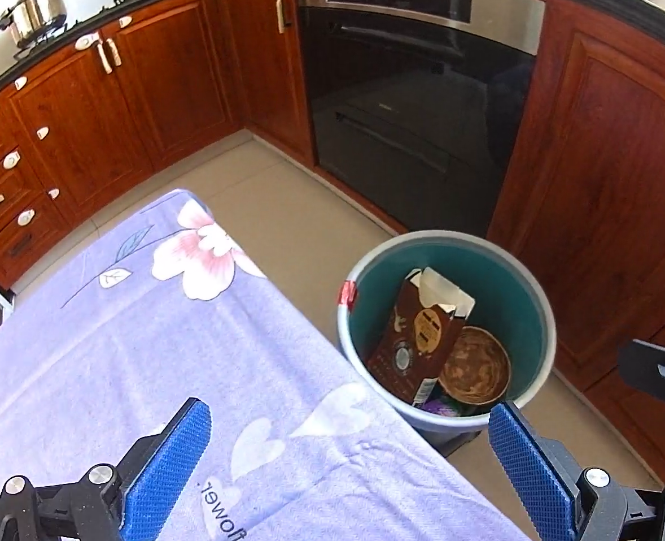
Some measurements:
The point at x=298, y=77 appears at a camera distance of 33.5 inches.
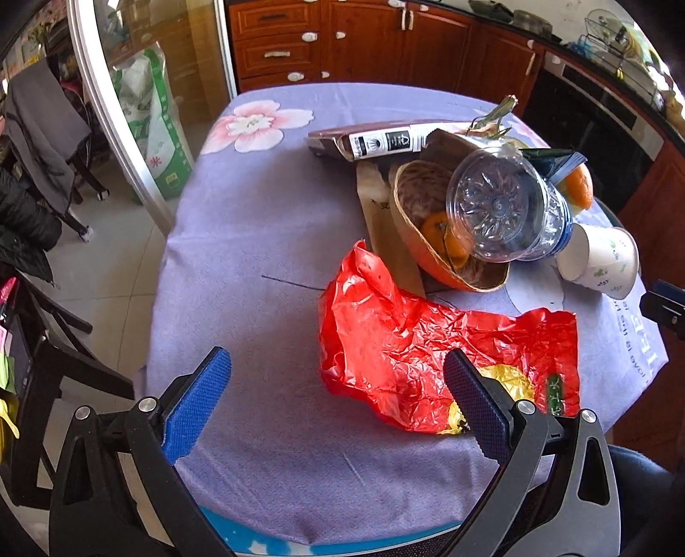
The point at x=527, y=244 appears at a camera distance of 4.4 inches.
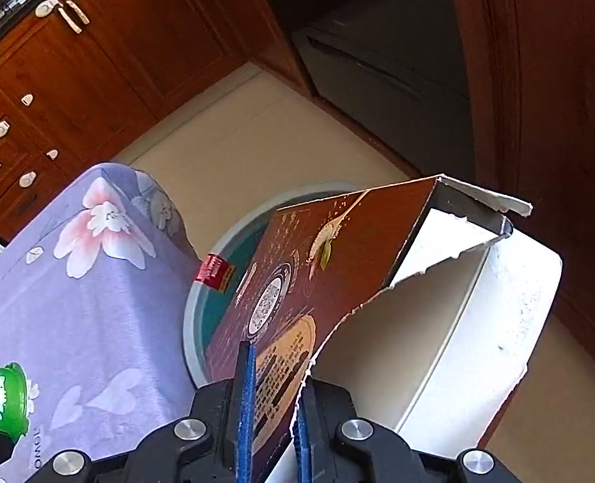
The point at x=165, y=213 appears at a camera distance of 24.7 inches.
